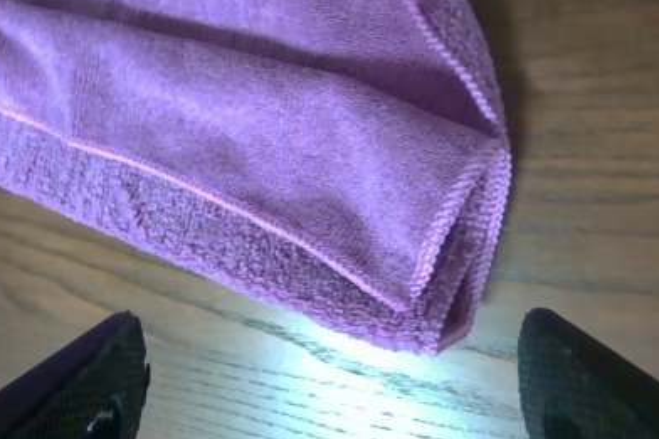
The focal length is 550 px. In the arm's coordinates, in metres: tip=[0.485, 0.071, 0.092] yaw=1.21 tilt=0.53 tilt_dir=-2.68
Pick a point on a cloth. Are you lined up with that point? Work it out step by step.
Cloth: at (189, 63)
Going straight down, the gripper lands at: (421, 255)
Error right in the image ≈ -0.090 m
Error up in the image ≈ 0.059 m
Image right, in the arm's axes = (cos(yaw), sin(yaw)) = (cos(1.21), sin(1.21)) = (0.353, 0.936)
Image up, in the arm's axes = (-sin(yaw), cos(yaw)) = (-0.936, 0.353)
Move = error right × image right + error up × image up = -0.090 × (0.353, 0.936) + 0.059 × (-0.936, 0.353) = (-0.087, -0.063) m
Goal = tip + move = (0.485, 0.071) + (-0.087, -0.063) = (0.398, 0.008) m
Distance to move = √((-0.087)² + (-0.063)²) = 0.107 m
Lined up (within 0.02 m)? 0.107 ≥ 0.02, so no
